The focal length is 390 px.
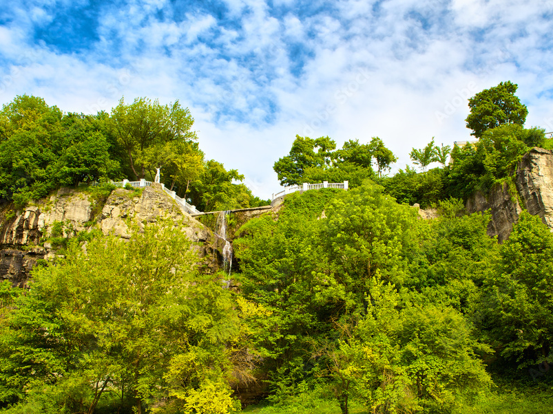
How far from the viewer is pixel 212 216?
103ft

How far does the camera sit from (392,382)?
11354 mm

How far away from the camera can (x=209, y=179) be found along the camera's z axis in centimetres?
3868

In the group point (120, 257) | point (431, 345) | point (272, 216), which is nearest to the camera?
point (431, 345)

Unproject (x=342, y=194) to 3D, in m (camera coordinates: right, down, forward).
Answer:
(4.48, -0.80, 26.38)

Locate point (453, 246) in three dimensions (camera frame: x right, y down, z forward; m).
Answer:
(9.91, 2.22, 21.60)

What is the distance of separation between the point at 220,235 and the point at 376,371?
19657mm

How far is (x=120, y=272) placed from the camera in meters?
15.7

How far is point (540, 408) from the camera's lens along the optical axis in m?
13.1

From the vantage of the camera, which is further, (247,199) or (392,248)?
(247,199)

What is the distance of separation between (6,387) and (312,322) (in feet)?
41.1

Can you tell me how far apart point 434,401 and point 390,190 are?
24.9 metres

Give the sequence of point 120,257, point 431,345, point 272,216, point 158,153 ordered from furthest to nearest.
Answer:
1. point 158,153
2. point 272,216
3. point 120,257
4. point 431,345

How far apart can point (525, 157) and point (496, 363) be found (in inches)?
633

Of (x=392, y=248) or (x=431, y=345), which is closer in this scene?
(x=431, y=345)

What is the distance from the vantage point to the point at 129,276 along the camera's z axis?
15.7 meters

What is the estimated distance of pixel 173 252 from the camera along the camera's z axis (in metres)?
16.6

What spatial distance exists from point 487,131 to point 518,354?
19.9m

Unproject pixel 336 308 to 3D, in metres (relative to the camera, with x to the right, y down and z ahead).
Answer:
(3.05, 5.16, 19.65)

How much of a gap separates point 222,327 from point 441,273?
1179cm

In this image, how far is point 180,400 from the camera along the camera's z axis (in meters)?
13.7

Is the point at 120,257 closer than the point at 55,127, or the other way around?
the point at 120,257

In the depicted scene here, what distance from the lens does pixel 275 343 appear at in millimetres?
17884
